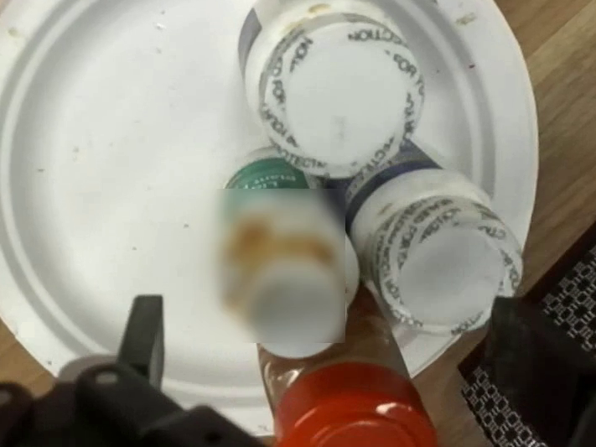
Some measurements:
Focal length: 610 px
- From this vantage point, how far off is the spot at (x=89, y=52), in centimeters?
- Roughly 21.7 centimeters.
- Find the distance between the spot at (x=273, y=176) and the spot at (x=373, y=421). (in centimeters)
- 8.4 centimeters or so.
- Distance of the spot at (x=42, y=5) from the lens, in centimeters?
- Estimated at 19.5 centimeters.
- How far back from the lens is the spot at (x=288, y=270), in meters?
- Looks like 0.162 meters.
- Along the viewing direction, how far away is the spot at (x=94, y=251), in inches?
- About 9.8 inches from the camera.
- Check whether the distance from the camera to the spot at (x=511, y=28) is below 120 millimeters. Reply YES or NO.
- NO.
